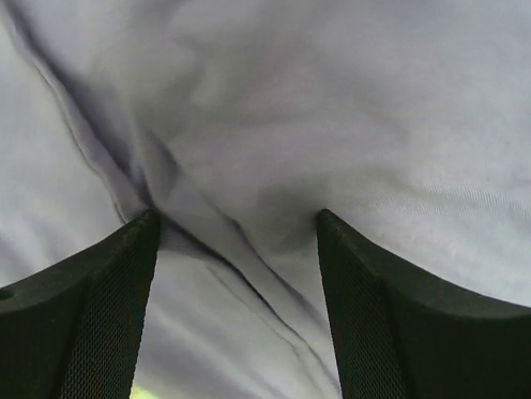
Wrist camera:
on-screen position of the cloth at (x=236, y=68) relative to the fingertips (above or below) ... above
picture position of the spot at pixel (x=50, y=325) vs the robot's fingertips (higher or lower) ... lower
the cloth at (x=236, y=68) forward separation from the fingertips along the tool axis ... 27 mm
